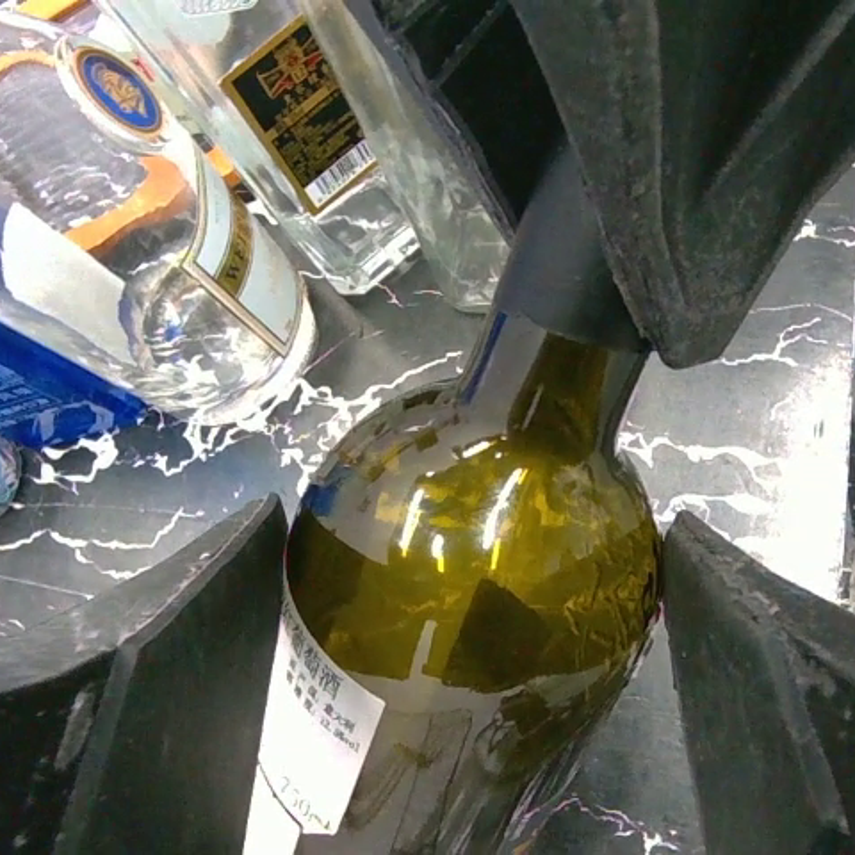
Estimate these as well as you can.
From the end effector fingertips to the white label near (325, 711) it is 0.043 m.
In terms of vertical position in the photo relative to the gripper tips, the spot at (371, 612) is further down.
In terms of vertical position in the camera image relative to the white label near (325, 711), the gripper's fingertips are further up.
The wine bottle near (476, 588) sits 0.031 m from the gripper's fingertips.
